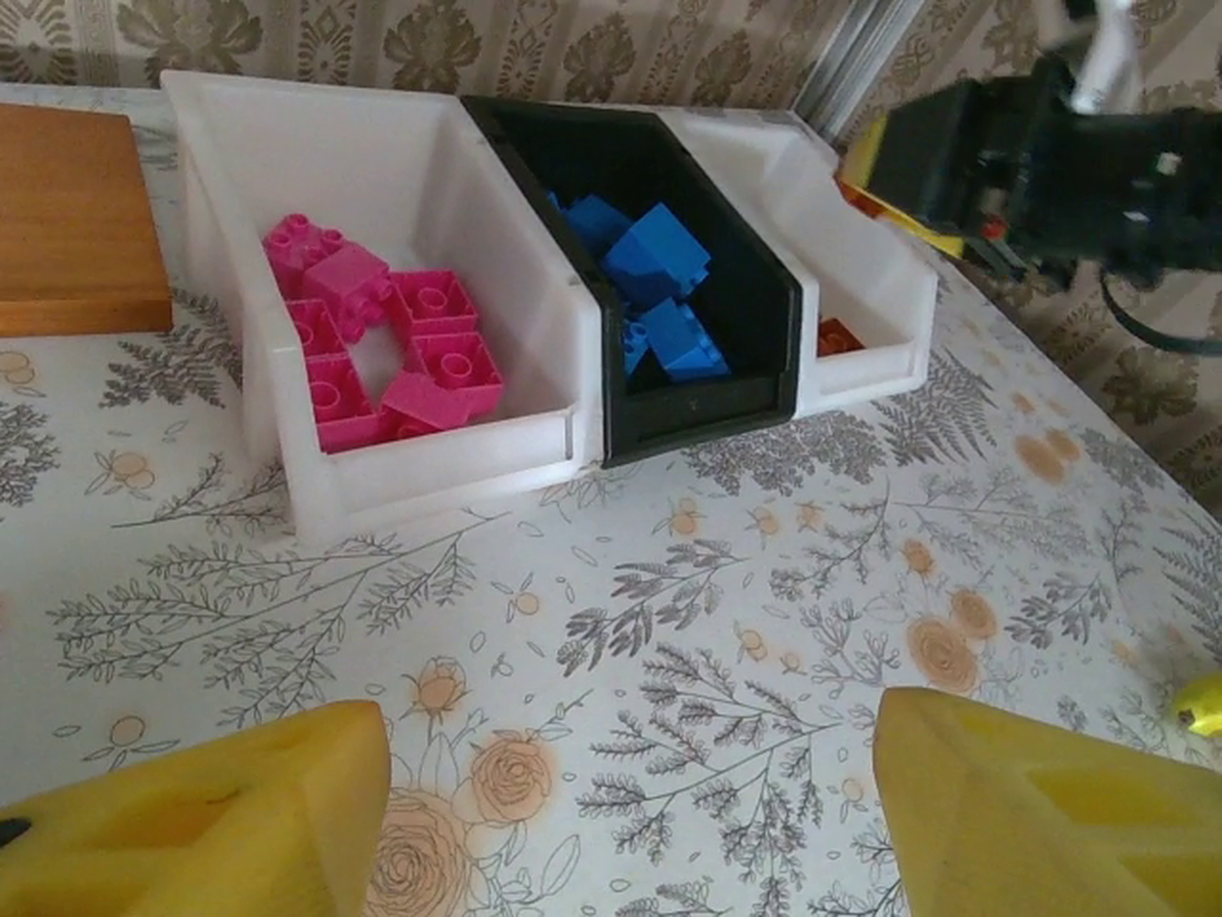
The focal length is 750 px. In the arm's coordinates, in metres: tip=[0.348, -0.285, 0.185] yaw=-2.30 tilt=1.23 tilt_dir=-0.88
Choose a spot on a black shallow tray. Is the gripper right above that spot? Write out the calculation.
Black shallow tray: at (575, 151)
Going straight down, the gripper lands: below the image
Error right in the image ≈ 0.012 m
Error up in the image ≈ 0.345 m
Image right, in the arm's axes = (cos(yaw), sin(yaw)) = (cos(-2.30), sin(-2.30)) = (-0.666, -0.746)
Image up, in the arm's axes = (-sin(yaw), cos(yaw)) = (0.746, -0.666)
Move = error right × image right + error up × image up = 0.012 × (-0.666, -0.746) + 0.345 × (0.746, -0.666) = (0.249, -0.239) m
Goal = tip + move = (0.348, -0.285) + (0.249, -0.239) = (0.597, -0.524) m
Length of the move = √(0.249² + (-0.239)²) = 0.345 m
Lined up (within 0.02 m)? 0.345 ≥ 0.02, so no
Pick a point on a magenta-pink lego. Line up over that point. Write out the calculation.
Magenta-pink lego: at (440, 304)
Going straight down, the gripper lands: below the image
Error right in the image ≈ -0.035 m
Error up in the image ≈ 0.243 m
Image right, in the arm's axes = (cos(yaw), sin(yaw)) = (cos(-2.30), sin(-2.30)) = (-0.666, -0.746)
Image up, in the arm's axes = (-sin(yaw), cos(yaw)) = (0.746, -0.666)
Move = error right × image right + error up × image up = -0.035 × (-0.666, -0.746) + 0.243 × (0.746, -0.666) = (0.205, -0.136) m
Goal = tip + move = (0.348, -0.285) + (0.205, -0.136) = (0.553, -0.421) m
Length of the move = √(0.205² + (-0.136)²) = 0.246 m
Lined up before the move (within 0.02 m)? 0.246 ≥ 0.02, so no
